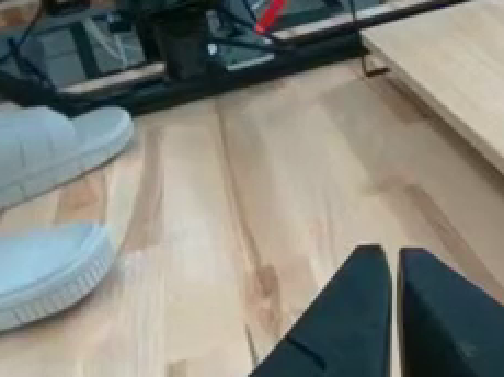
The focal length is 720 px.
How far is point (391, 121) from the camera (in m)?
0.59
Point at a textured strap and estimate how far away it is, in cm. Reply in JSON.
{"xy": [25, 139], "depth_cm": 58.6}
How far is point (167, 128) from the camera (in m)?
0.68
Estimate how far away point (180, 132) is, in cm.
66.4
